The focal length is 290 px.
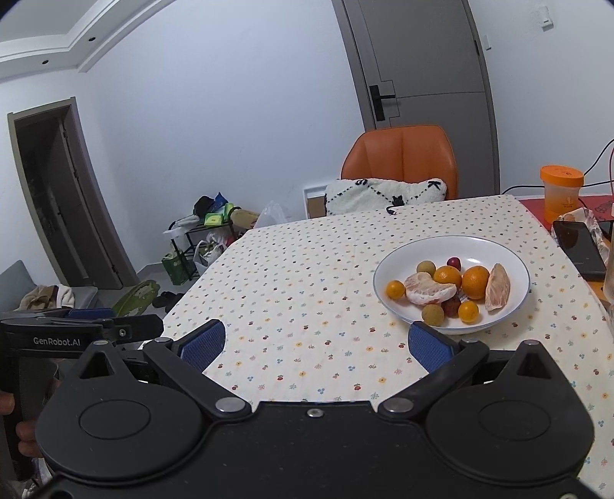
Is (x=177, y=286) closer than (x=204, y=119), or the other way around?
(x=204, y=119)

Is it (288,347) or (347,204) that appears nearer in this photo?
(288,347)

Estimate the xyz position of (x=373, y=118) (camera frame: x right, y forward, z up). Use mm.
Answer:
(355, 1617, 839)

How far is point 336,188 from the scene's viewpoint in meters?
1.07

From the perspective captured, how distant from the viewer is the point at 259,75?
1.61 m

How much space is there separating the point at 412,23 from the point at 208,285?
1.81 metres

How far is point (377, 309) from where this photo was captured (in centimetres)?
36.2

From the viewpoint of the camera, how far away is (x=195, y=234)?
7.052 ft

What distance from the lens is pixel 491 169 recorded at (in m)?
1.59

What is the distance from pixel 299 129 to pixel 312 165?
0.848 feet

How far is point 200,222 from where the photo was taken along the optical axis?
2.02m

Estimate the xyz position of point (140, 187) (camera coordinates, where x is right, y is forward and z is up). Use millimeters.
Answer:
(-1579, 2186, 592)

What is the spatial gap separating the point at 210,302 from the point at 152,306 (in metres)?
1.90

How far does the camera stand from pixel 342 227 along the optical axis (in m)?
0.64

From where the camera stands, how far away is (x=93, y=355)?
0.07m

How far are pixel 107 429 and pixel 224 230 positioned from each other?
2.07 metres

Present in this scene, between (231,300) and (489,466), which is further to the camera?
(231,300)
